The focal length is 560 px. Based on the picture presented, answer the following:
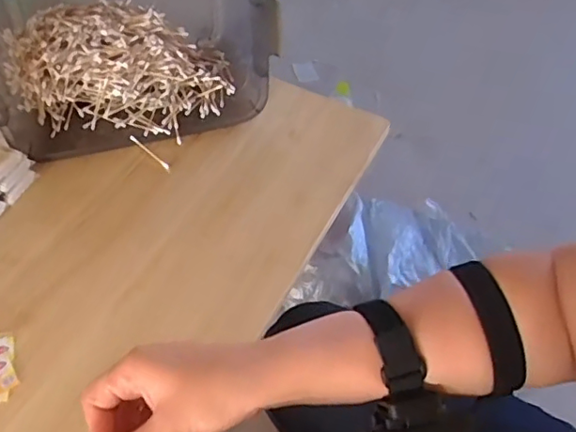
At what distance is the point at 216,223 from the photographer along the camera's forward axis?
726mm

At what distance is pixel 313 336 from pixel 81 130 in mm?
566

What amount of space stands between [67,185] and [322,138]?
1.206 ft

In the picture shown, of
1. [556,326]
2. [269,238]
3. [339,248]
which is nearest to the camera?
[556,326]

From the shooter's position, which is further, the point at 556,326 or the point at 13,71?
the point at 13,71

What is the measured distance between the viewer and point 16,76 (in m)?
0.738

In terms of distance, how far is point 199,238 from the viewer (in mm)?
708

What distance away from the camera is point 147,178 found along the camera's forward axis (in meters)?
0.751

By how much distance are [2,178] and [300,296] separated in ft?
1.785

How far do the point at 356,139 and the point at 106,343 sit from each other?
43.6 centimetres

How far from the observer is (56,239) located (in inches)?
26.96

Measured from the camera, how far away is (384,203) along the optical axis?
1128mm

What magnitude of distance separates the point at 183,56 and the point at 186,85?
59mm

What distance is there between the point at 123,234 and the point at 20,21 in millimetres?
388

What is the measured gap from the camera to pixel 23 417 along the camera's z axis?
0.553m

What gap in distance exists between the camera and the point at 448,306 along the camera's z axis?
0.372m

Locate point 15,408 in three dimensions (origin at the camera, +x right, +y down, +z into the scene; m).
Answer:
(-0.273, 0.192, 0.553)

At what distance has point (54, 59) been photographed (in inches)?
29.56

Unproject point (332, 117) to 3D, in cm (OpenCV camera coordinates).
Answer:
(6.5, -14.8, 83.6)

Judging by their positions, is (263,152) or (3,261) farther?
(263,152)

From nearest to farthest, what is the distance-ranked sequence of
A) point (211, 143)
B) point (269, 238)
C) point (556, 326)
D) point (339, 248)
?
1. point (556, 326)
2. point (269, 238)
3. point (211, 143)
4. point (339, 248)

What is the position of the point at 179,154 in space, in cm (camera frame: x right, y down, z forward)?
(-15.4, -8.8, 78.0)

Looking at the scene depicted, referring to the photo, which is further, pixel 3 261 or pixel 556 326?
pixel 3 261
